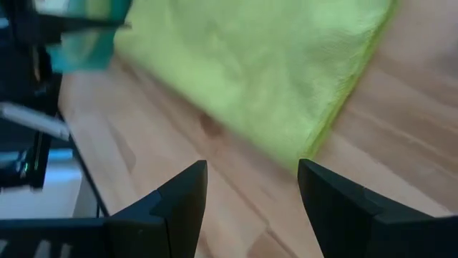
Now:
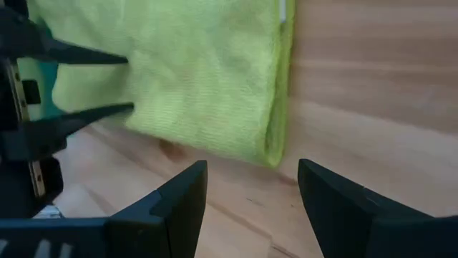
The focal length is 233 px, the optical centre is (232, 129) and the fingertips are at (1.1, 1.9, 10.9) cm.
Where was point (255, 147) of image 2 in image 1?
[294, 156]
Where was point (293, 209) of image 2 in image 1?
[299, 210]
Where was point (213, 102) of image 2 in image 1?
[269, 107]
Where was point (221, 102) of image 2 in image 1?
[276, 110]
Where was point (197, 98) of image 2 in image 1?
[256, 97]
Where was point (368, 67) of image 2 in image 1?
[399, 133]
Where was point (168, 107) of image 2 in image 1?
[225, 93]
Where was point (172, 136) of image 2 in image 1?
[219, 117]
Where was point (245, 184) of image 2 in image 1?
[265, 177]
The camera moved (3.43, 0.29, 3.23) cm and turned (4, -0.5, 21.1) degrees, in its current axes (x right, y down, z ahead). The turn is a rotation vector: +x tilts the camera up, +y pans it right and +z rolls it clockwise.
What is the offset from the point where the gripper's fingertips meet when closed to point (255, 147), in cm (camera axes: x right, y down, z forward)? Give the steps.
Match in image 1: (294, 156)
Lens distortion: small
With the camera's turn undone = (294, 156) rotated by (-4, 0.5, -21.1) degrees = (305, 147)
Disparity in x = 305 - 255 = 50 px
Pixels from centre = 305 - 232 = 73 px
Depth = (focal length × move right - pixels from centre × move ahead) / disparity = (233 × 3.43 - 73 × 3.23) / 50 = (799.19 - 235.79) / 50 = 563.4 / 50 = 11.3 cm
Right of the camera = (x - centre x) × depth / focal length = (255 - 232) × 11.3 / 233 = 1.1 cm
Down from the camera = (y - centre y) × depth / focal length = (147 - 129) × 11.3 / 233 = 0.9 cm
From the fingertips = (right, down, depth) - fingertips = (1.1, 0.9, 11.3) - (1.1, 1.9, 10.9) = (0.0, -1.0, 0.4) cm
Is that point where the fingertips would close? maybe
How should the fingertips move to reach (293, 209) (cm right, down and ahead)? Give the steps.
Match in image 1: (299, 210)
Lens distortion: small
With the camera's turn undone = (299, 210) rotated by (-4, 0.5, -21.1) degrees = (331, 198)
Disparity in x = 331 - 293 = 38 px
Pixels from centre = 331 - 232 = 99 px
Depth = (focal length × move right - pixels from centre × move ahead) / disparity = (233 × 3.43 - 99 × 3.23) / 38 = (799.19 - 319.77) / 38 = 479.42 / 38 = 12.6 cm
Right of the camera = (x - centre x) × depth / focal length = (293 - 232) × 12.6 / 233 = 3.3 cm
Down from the camera = (y - centre y) × depth / focal length = (209 - 129) × 12.6 / 233 = 4.3 cm
From the fingertips = (right, down, depth) - fingertips = (3.3, 4.3, 12.6) - (1.1, 1.9, 10.9) = (2.2, 2.4, 1.7) cm
Is that point where the fingertips would close? no
